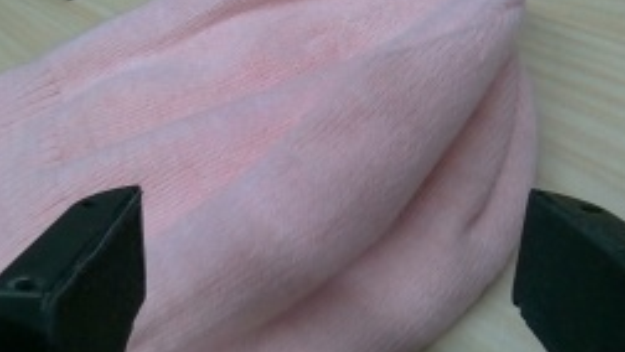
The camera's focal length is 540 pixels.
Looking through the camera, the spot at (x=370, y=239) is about 0.148 metres away.
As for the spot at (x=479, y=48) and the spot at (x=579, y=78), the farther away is the spot at (x=579, y=78).
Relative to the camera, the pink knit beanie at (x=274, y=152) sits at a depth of 0.146 metres.
